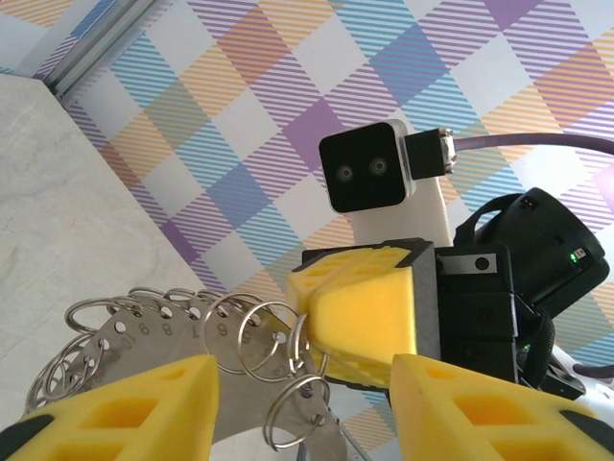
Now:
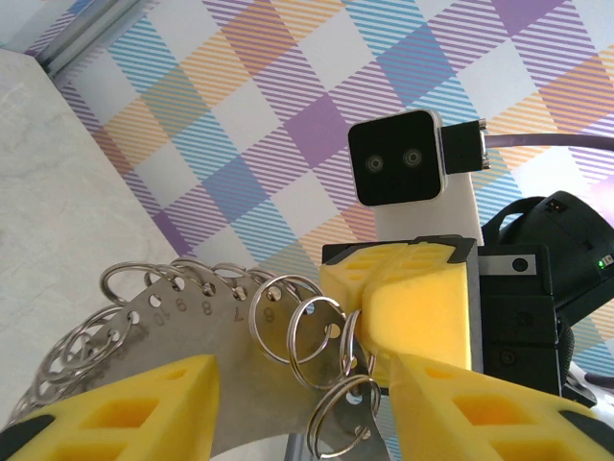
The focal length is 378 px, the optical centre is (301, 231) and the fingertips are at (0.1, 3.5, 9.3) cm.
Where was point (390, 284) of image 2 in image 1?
[336, 290]
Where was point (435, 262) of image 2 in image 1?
[385, 267]
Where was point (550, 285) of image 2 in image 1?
[510, 282]
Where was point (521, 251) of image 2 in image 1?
[483, 250]
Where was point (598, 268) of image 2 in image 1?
[570, 261]
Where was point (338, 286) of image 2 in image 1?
[293, 293]
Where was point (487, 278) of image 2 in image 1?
[452, 277]
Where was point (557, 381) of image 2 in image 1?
[514, 372]
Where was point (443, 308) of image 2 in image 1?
[387, 310]
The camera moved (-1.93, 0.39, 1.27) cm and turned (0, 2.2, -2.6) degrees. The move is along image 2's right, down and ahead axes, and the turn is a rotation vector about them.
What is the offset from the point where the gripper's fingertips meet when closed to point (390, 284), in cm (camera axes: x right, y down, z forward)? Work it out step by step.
Match in image 1: (336, 290)
Lens distortion: small
Without the rotation = (336, 290) rotated by (0, -2.2, 2.6) degrees = (319, 291)
Disparity in x = 319 - 390 = -71 px
Pixels from centre = 319 - 301 = 18 px
Depth = (focal length * move right - pixels from centre * move ahead) / disparity = (378 * (-1.93) - 18 * 1.27) / (-71) = (-729.54 - 22.86) / (-71) = -752.4 / (-71) = 10.6 cm
Right of the camera = (x - centre x) * depth / focal length = (390 - 301) * 10.6 / 378 = 2.5 cm
Down from the camera = (y - centre y) * depth / focal length = (284 - 231) * 10.6 / 378 = 1.5 cm
From the fingertips = (right, down, depth) - fingertips = (2.5, 1.5, 10.6) - (0.1, 3.5, 9.3) = (2.4, -2.0, 1.3) cm
If I closed now, would that point be between the fingertips? no
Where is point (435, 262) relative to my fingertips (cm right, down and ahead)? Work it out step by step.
Match in image 1: (385, 267)
Lens distortion: small
Without the rotation = (385, 267) rotated by (0, -2.2, 2.6) degrees = (368, 270)
Disparity in x = 368 - 435 = -67 px
Pixels from centre = 368 - 301 = 67 px
Depth = (focal length * move right - pixels from centre * move ahead) / disparity = (378 * (-1.93) - 67 * 1.27) / (-67) = (-729.54 - 85.09) / (-67) = -814.63 / (-67) = 12.2 cm
Right of the camera = (x - centre x) * depth / focal length = (435 - 301) * 12.2 / 378 = 4.3 cm
Down from the camera = (y - centre y) * depth / focal length = (262 - 231) * 12.2 / 378 = 1.0 cm
From the fingertips = (right, down, depth) - fingertips = (4.3, 1.0, 12.2) - (0.1, 3.5, 9.3) = (4.2, -2.5, 2.9) cm
If I closed now, would that point be between the fingertips? no
